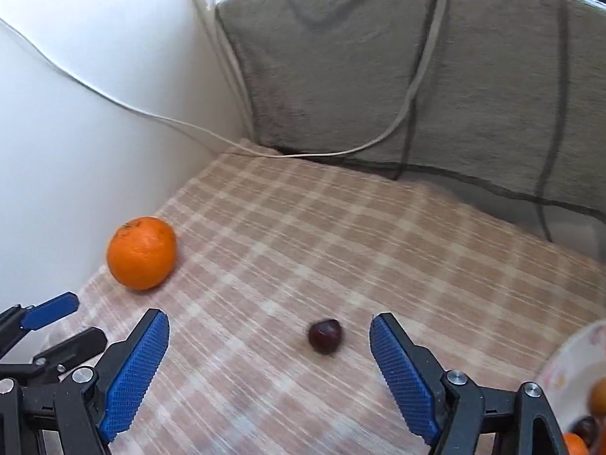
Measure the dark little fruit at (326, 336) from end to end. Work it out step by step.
Physical size ≈ 2.2 cm
Endpoints: (309, 342), (342, 332)
Size in the image = √((342 - 309)² + (342 - 332)²) = 34 px
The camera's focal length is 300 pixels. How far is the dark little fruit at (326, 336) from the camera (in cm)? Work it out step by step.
Depth = focal length × physical size / size in the image = 300 × 2.2 / 34 = 19.4 cm
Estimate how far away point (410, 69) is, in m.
0.194
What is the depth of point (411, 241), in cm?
21.8
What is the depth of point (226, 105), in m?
0.371
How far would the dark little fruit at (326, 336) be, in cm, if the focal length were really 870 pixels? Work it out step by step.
Depth = focal length × physical size / size in the image = 870 × 2.2 / 34 = 56.3 cm
